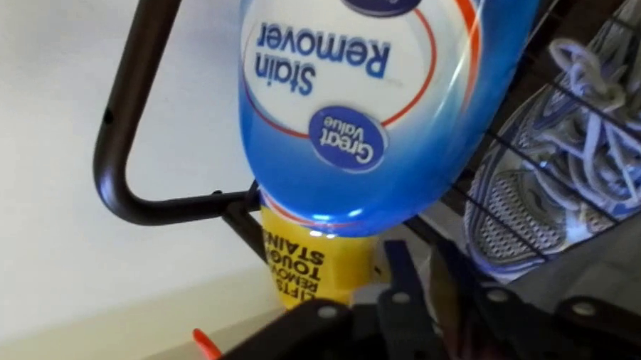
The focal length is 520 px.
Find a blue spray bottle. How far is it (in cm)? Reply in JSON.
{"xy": [384, 33], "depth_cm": 17.1}
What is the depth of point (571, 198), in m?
0.31
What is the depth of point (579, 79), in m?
0.26
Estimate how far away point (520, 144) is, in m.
0.34
